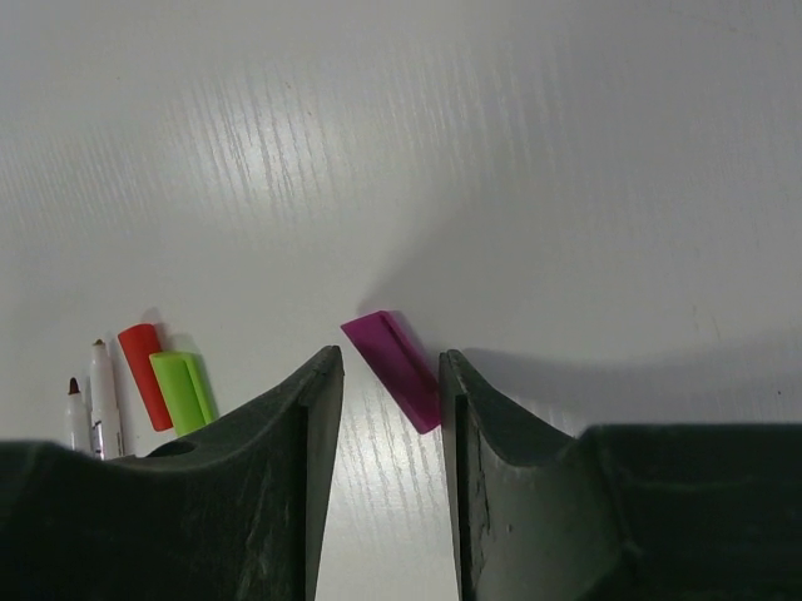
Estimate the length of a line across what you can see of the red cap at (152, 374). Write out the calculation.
Physical size ≈ 4.1 cm
Edge pixels: (133, 326), (172, 425)
Apparent size = √((172 - 133)² + (425 - 326)²) = 106 px
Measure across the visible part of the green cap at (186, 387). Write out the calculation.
Physical size ≈ 1.6 cm
Edge pixels: (163, 396), (204, 381)
Apparent size = √((204 - 163)² + (396 - 381)²) = 44 px
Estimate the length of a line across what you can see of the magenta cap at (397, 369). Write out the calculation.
Physical size ≈ 1.4 cm
Edge pixels: (381, 381), (419, 354)
Apparent size = √((419 - 381)² + (381 - 354)²) = 47 px
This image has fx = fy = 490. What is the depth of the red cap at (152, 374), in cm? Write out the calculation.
Distance = focal length · physical size / apparent size = 490 · 4.1 / 106 = 19.0 cm
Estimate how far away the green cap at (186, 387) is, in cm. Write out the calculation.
Distance = focal length · physical size / apparent size = 490 · 1.6 / 44 = 17.8 cm
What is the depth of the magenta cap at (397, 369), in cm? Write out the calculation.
Distance = focal length · physical size / apparent size = 490 · 1.4 / 47 = 14.6 cm
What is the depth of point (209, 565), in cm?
6.1
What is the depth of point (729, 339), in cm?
12.5
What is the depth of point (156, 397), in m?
0.187
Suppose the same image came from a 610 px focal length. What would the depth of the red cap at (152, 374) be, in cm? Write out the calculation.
Distance = focal length · physical size / apparent size = 610 · 4.1 / 106 = 23.6 cm
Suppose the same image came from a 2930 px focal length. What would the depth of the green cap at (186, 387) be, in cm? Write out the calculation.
Distance = focal length · physical size / apparent size = 2930 · 1.6 / 44 = 106.5 cm
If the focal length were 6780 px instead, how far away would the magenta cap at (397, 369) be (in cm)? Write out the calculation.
Distance = focal length · physical size / apparent size = 6780 · 1.4 / 47 = 202.0 cm
